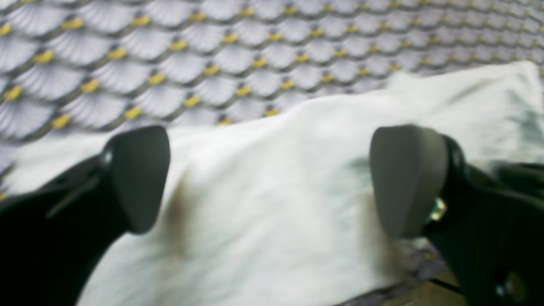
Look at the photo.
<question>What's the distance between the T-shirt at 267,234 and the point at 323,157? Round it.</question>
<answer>3 inches</answer>
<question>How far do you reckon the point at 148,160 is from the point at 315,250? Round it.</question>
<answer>6 inches</answer>
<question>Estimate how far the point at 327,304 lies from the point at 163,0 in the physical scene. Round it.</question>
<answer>10 inches</answer>
